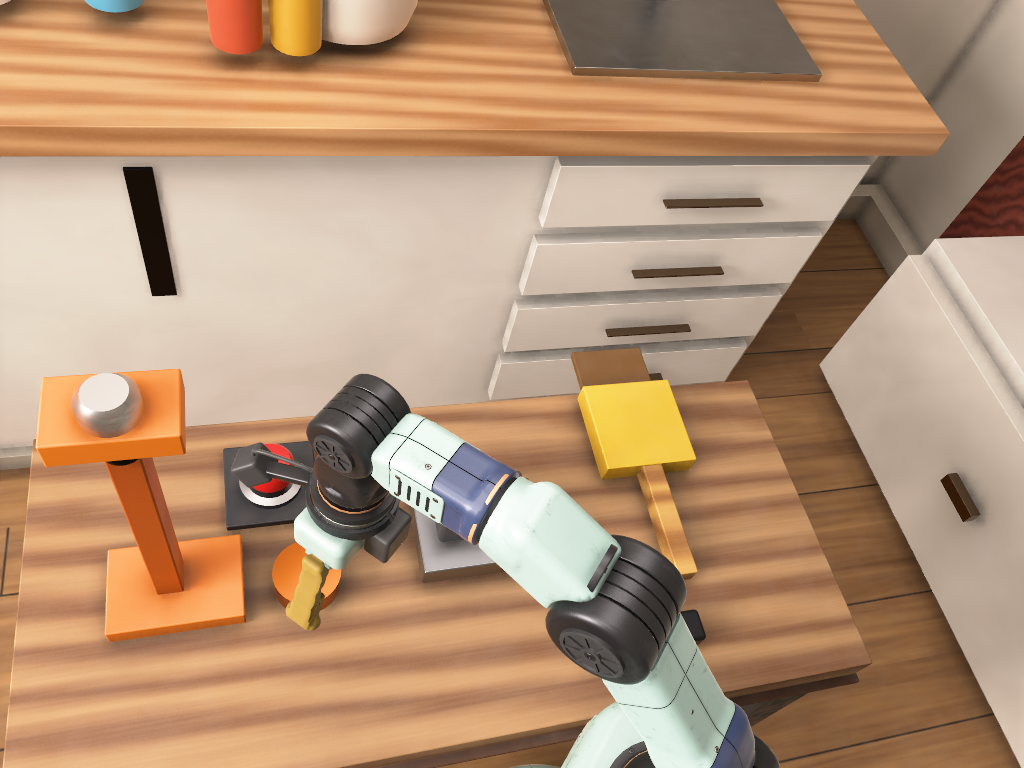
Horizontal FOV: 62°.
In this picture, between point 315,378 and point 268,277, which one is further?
point 315,378

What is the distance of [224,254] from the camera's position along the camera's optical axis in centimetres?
140.3

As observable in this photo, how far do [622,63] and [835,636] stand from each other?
0.905m

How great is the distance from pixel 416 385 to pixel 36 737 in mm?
1131

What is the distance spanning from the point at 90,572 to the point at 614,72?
3.369ft

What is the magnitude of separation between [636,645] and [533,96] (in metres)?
0.987

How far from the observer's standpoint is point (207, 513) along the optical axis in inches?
36.96

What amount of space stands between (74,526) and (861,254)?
2.378 meters

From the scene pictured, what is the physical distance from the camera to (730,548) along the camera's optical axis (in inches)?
40.87

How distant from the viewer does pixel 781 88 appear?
1435 mm

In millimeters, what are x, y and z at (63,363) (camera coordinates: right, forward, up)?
(-806, 1538, 37)

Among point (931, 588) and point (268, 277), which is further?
point (931, 588)

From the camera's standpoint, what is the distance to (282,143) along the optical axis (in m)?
1.172

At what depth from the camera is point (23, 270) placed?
1.338 m

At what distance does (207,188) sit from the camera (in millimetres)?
1283

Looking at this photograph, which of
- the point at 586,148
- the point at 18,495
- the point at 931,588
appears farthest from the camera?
the point at 931,588

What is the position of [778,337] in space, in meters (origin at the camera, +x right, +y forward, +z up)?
(0.736, 2.364, 0.128)

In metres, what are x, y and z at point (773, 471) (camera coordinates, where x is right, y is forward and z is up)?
(0.341, 1.116, -0.114)

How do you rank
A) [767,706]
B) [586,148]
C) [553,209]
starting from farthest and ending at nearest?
[553,209]
[586,148]
[767,706]

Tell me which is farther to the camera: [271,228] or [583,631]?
[271,228]

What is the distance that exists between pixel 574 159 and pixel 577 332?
46.2 centimetres

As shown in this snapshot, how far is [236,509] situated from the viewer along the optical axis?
937 mm

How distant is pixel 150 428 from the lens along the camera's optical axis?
60.7 centimetres
